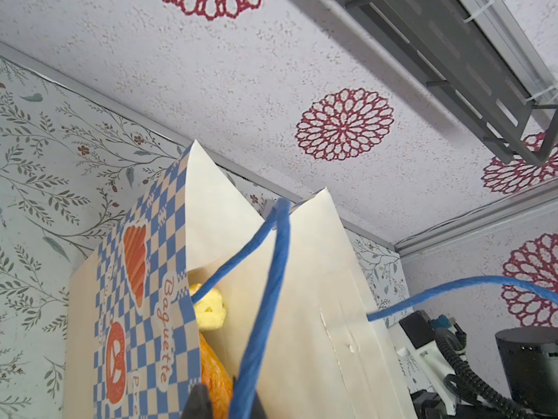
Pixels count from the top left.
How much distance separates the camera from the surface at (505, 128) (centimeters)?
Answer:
49.6cm
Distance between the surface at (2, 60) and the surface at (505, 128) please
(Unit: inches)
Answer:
26.4in
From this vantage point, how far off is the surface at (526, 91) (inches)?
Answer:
21.9in
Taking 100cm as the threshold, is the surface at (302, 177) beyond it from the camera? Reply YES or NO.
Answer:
NO
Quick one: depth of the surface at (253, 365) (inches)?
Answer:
3.5in
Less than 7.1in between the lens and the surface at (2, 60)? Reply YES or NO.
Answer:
NO
